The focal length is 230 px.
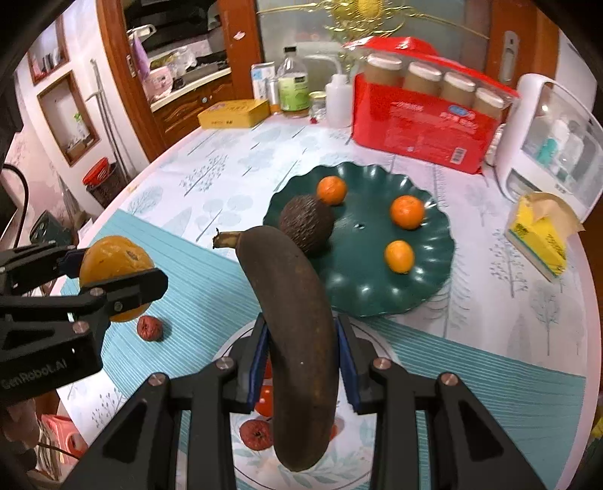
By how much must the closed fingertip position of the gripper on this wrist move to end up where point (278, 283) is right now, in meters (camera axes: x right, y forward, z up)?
(-0.012, -0.024, 0.025)

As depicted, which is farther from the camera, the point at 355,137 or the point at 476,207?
the point at 355,137

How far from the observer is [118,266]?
0.092 metres

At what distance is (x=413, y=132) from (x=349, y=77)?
20.4 centimetres

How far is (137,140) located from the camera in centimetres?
97.5

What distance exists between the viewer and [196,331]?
22.9cm

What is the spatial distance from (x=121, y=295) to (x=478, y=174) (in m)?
0.584

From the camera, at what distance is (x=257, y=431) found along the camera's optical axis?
151 millimetres

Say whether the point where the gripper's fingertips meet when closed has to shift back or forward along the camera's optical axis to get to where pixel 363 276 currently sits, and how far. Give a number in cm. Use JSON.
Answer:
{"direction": "forward", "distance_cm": 12.1}

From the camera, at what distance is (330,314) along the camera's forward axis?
105 millimetres

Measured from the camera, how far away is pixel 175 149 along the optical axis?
0.485 meters

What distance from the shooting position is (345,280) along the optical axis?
0.248 meters

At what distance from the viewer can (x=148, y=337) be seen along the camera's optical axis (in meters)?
0.203

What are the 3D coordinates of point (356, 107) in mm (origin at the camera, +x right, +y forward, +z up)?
(99, 350, 280)

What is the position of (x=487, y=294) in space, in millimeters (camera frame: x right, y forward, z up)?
(241, 226, -46)

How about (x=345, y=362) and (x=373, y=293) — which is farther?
(x=373, y=293)

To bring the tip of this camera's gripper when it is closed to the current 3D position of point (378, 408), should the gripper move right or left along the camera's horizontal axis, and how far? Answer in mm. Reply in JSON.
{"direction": "right", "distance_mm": 25}

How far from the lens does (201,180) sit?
1.252 ft

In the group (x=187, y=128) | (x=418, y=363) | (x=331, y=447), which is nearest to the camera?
(x=331, y=447)

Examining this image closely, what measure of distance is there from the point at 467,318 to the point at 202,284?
0.323 m

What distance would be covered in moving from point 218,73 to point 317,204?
169.7cm

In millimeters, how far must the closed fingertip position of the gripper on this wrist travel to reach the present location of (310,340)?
36

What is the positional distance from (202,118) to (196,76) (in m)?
1.127

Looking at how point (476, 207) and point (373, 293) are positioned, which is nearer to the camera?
point (373, 293)

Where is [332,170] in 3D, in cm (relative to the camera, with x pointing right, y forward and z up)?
(4.6, 33.2, 13.6)

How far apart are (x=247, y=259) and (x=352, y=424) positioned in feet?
0.583

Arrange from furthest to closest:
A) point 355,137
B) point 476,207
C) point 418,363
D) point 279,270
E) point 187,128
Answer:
point 187,128, point 355,137, point 476,207, point 418,363, point 279,270
